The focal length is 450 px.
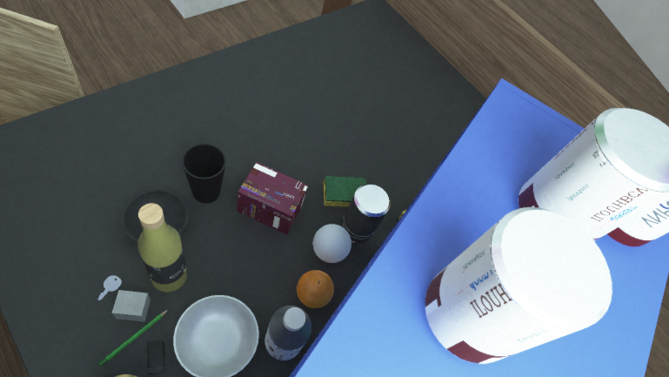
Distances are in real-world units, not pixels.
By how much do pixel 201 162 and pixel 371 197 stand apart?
12.55 inches

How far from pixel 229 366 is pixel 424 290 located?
1.546ft

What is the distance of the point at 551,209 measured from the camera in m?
0.37

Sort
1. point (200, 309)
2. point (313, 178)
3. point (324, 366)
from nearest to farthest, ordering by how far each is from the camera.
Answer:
point (324, 366) < point (200, 309) < point (313, 178)

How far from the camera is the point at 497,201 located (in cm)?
41.5

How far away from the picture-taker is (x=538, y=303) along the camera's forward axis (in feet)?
0.80

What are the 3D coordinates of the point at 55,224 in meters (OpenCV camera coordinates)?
(-0.487, 0.062, 0.778)

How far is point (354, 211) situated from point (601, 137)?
0.50 metres

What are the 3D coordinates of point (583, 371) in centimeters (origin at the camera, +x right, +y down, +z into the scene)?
(18.9, 13.9, 34.8)

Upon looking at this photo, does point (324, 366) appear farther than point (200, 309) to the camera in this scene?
No

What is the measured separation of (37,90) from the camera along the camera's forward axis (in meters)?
1.02

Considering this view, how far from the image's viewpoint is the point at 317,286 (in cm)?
75.8

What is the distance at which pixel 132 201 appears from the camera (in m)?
0.80

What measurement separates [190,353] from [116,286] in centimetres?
17.1

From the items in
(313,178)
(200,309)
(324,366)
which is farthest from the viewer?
(313,178)

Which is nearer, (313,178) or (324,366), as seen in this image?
(324,366)

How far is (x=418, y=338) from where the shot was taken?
335mm

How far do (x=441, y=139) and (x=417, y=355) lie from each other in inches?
31.31

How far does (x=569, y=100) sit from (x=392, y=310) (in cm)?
85.2

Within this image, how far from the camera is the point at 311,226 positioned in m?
0.88

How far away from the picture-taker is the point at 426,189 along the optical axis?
0.41 m

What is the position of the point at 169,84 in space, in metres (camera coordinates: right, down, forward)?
(-0.362, -0.227, 0.983)
